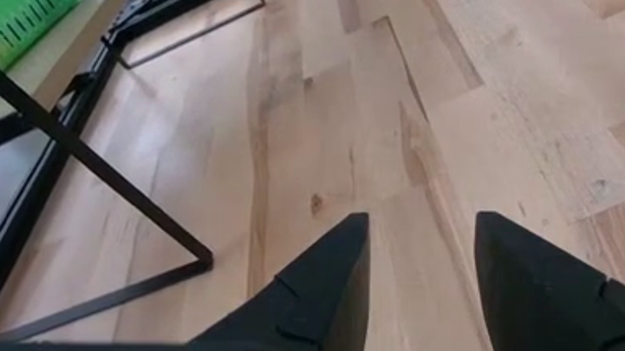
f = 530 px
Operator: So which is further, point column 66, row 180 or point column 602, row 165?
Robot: point column 66, row 180
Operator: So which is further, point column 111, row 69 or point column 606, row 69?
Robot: point column 111, row 69
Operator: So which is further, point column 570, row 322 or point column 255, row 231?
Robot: point column 255, row 231
